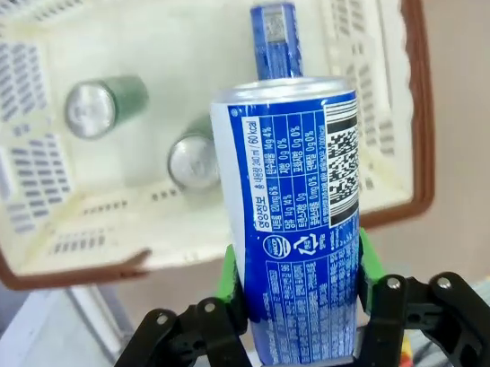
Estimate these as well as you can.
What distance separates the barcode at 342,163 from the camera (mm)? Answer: 105 millimeters
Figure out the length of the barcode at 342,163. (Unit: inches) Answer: 1.6 inches
